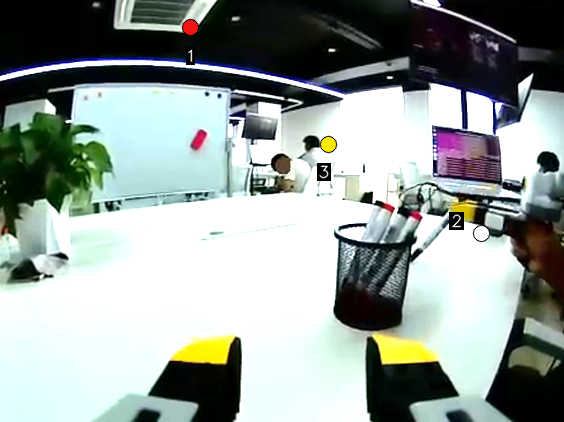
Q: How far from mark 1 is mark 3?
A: Around 423 centimetres.
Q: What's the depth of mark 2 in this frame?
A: Somewhere near 63 centimetres.
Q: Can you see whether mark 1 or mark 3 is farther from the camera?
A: That's mark 3.
